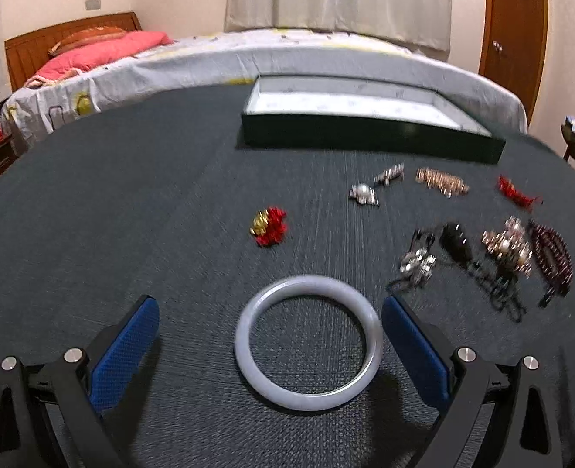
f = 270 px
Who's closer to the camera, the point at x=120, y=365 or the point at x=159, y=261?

The point at x=120, y=365.

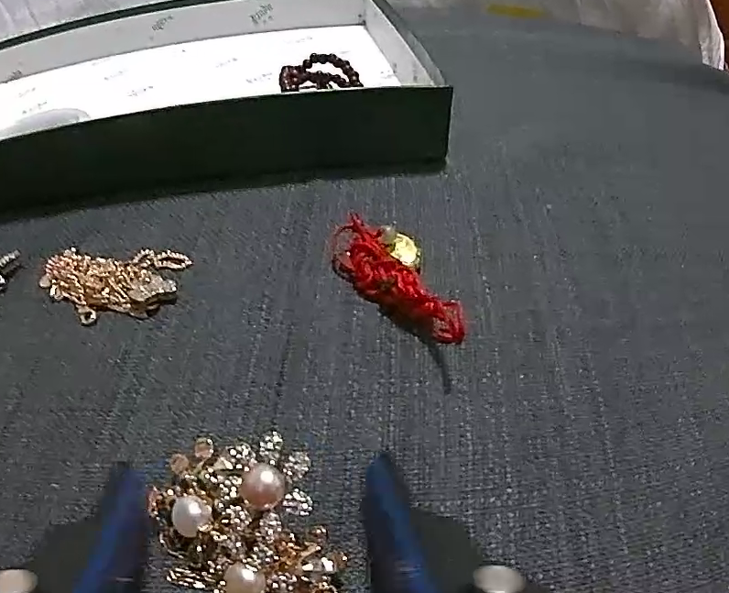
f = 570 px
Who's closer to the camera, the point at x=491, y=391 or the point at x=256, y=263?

The point at x=491, y=391.

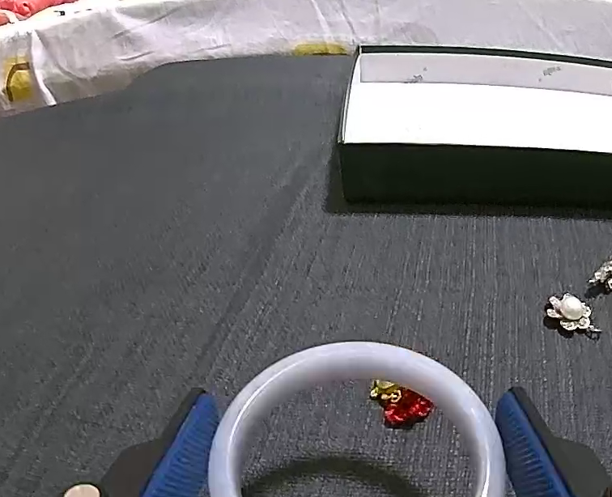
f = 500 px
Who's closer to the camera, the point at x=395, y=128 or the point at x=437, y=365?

The point at x=437, y=365.

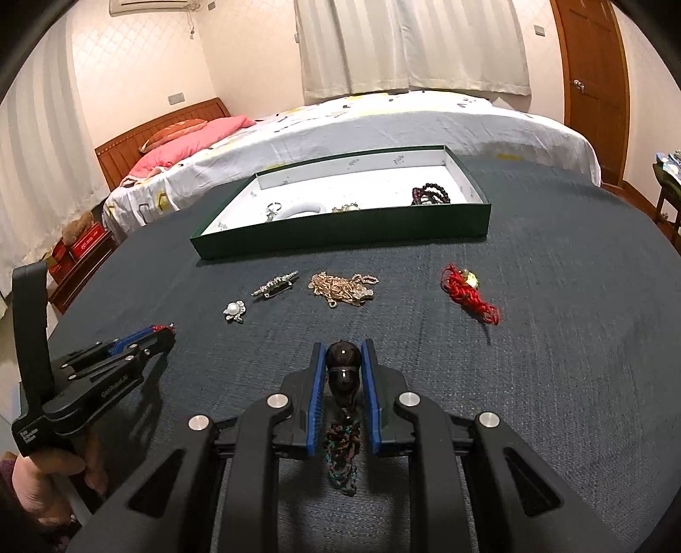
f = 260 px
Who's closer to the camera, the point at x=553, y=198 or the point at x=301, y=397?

The point at x=301, y=397.

